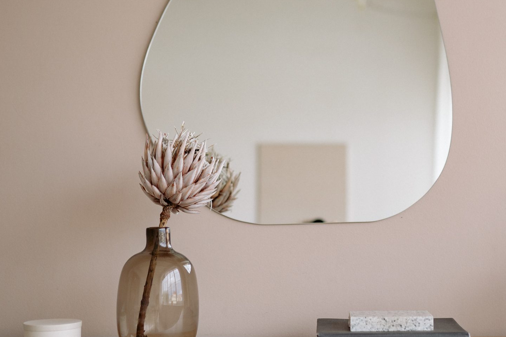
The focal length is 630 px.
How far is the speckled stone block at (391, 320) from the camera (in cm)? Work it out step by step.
Endpoints: (349, 321), (433, 320)
Actual span: about 18.7 cm
Span in the image = sqrt((433 - 349)^2 + (321 - 320)^2) = 84 px
Depth = focal length * actual span / span in the image = 630 * 18.7 / 84 = 140.2 cm
